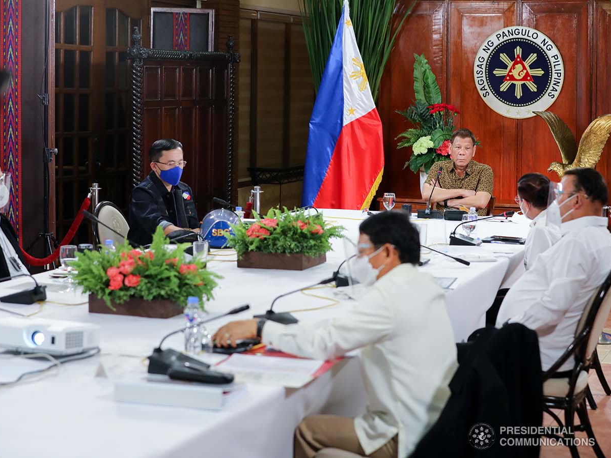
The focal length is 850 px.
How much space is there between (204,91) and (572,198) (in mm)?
4515

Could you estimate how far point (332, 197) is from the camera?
24.0ft

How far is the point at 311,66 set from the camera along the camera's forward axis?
7810mm

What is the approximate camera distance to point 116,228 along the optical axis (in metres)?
4.76

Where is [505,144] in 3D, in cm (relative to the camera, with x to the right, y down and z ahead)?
(178, -75, 754)

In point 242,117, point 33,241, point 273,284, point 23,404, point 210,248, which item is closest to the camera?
point 23,404

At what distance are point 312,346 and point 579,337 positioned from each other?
4.01 ft

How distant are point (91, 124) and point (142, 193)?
2.38 meters

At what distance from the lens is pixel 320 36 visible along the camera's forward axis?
25.4 feet

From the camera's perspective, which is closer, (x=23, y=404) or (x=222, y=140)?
(x=23, y=404)

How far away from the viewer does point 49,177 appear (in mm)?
5935

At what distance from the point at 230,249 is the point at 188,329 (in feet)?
6.76

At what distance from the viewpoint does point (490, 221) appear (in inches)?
222

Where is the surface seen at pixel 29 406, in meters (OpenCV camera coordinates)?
(-0.64, 0.41, 1.97)

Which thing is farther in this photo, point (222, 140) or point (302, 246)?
point (222, 140)

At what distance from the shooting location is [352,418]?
7.64ft

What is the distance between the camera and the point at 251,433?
2012 mm

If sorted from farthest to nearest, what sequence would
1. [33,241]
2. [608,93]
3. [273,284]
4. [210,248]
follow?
[608,93], [33,241], [210,248], [273,284]

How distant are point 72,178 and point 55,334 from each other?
15.5 feet

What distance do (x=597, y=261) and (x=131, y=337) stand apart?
1.72m

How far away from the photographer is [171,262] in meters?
2.83

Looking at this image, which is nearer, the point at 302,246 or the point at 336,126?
the point at 302,246

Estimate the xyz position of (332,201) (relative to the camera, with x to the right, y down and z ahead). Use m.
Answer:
(0.23, -0.23, 7.32)
